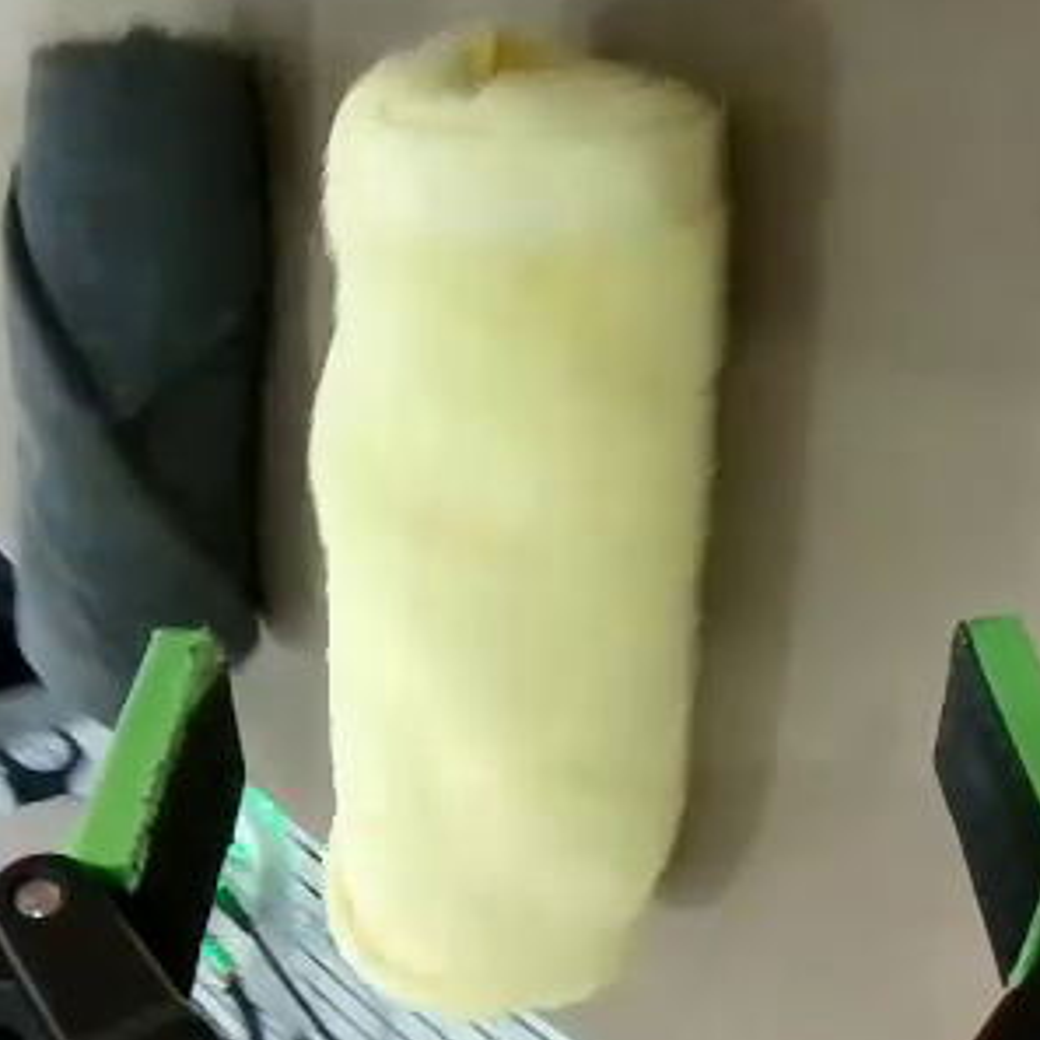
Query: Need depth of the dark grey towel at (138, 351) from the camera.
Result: 358mm
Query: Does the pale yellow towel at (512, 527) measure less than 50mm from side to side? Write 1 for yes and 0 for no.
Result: 0
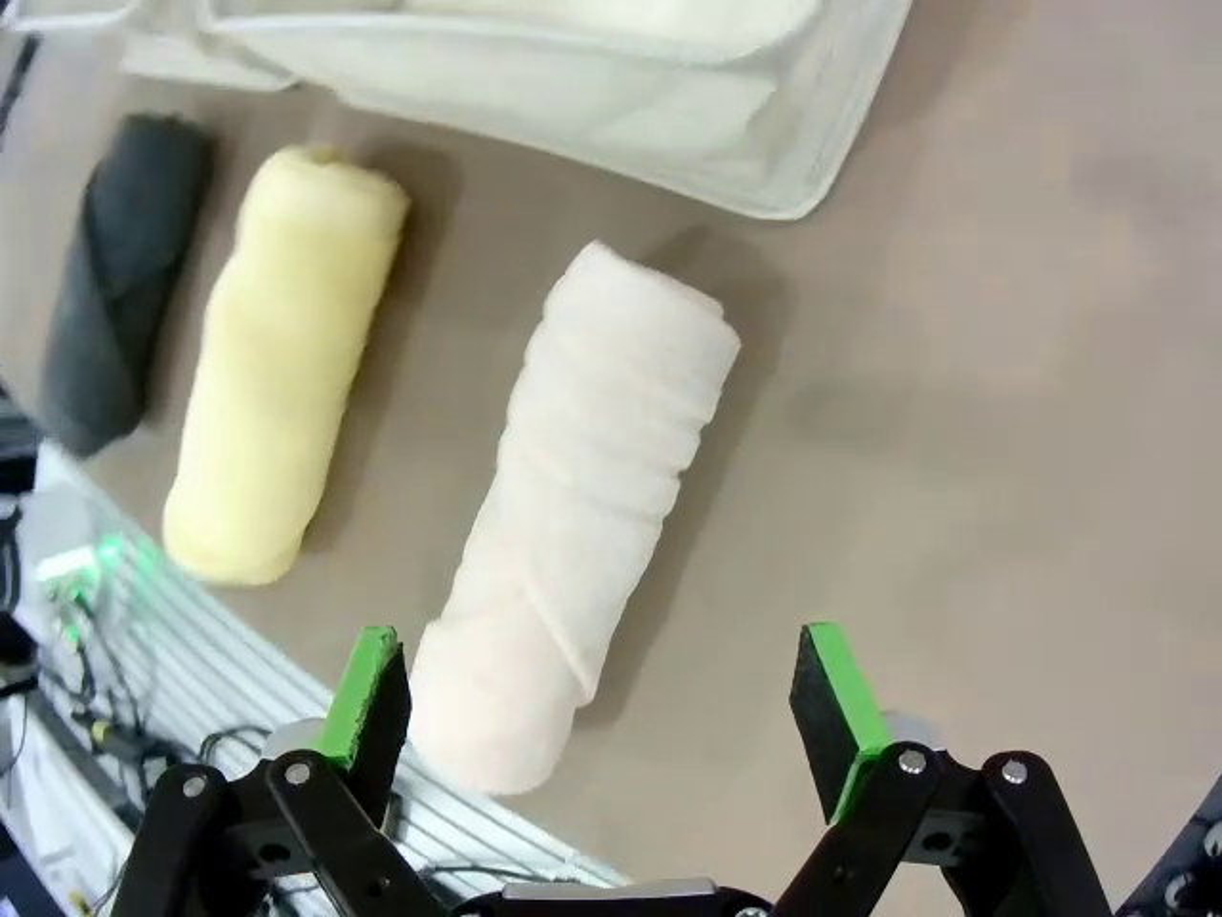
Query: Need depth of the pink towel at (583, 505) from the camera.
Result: 245mm
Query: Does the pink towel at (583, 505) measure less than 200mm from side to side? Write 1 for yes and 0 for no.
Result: 1
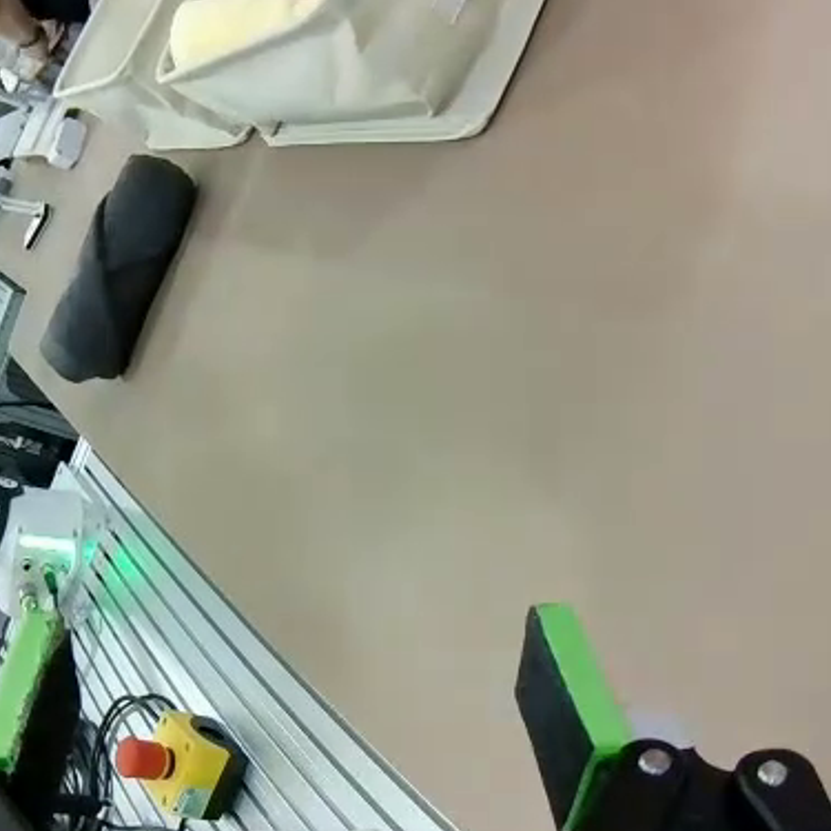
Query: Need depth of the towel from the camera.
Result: 713mm
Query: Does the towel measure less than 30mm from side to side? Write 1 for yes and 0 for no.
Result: 0
